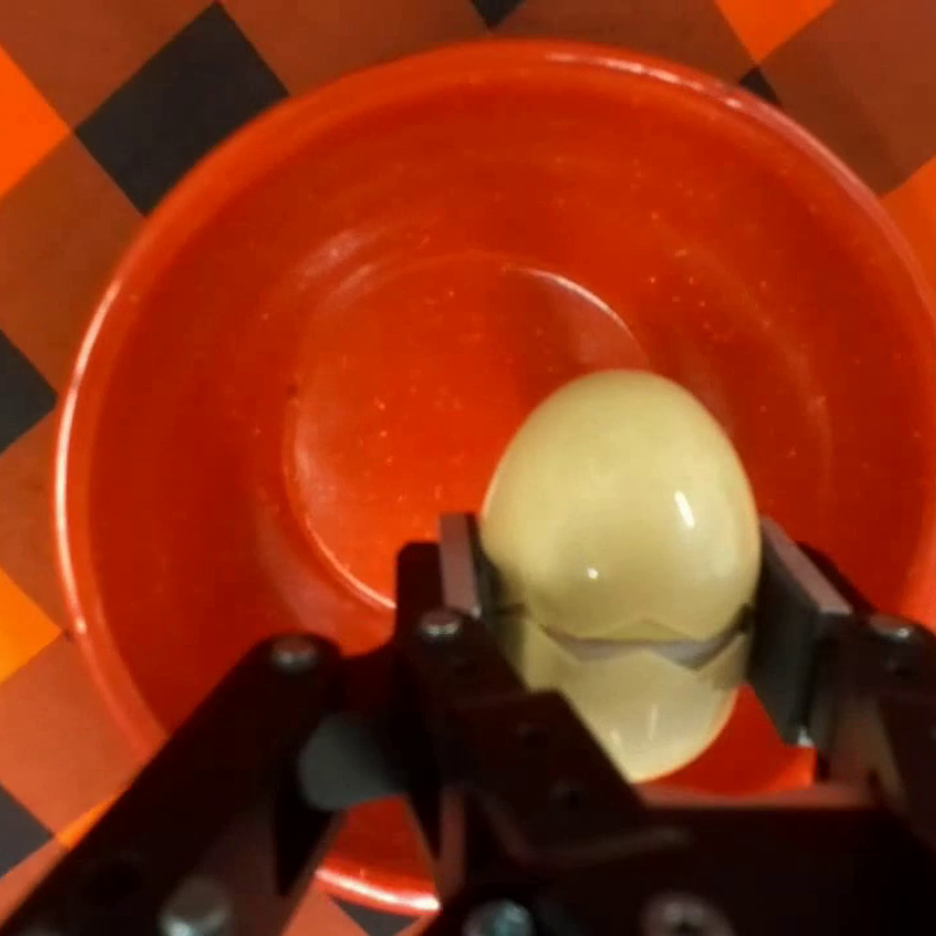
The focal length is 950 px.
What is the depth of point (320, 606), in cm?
22.5
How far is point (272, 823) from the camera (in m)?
0.099
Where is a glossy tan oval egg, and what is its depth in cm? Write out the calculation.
Position in the image: (616, 493)
Endpoints: (583, 376), (677, 769)
Size in pixels = √((677 - 583)² + (769 - 376)²) = 404 px
True size ≈ 6.3 cm
Distance from the camera = focal length · true size / size in pixels = 950 · 6.3 / 404 = 14.8 cm
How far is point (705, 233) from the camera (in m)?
0.191
